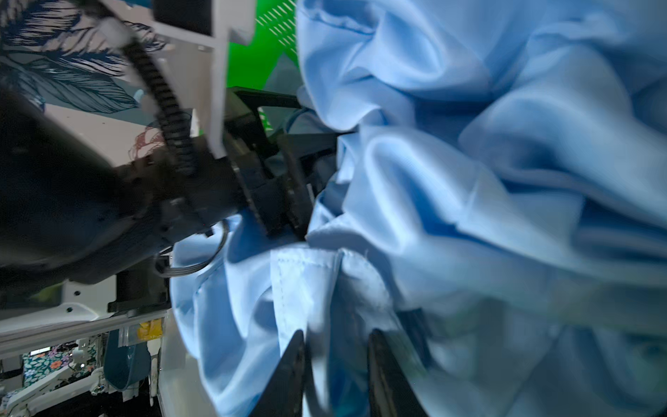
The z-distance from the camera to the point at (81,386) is 94.5 cm.
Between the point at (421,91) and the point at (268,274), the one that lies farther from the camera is the point at (268,274).
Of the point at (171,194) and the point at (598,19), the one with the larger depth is the point at (171,194).
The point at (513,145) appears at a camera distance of 7.6 cm.
